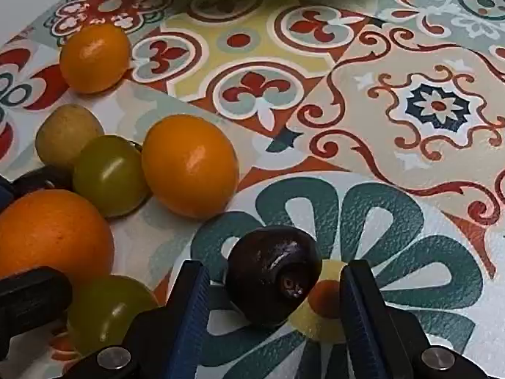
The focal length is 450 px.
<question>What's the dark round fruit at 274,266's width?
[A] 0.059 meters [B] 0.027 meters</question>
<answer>B</answer>
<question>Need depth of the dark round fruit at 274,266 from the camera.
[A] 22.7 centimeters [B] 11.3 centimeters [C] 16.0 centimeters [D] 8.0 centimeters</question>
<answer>B</answer>
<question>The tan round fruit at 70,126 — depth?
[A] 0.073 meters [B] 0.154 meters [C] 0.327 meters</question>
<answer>B</answer>
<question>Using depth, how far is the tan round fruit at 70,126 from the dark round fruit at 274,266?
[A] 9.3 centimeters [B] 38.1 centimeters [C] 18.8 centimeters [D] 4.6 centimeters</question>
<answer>A</answer>
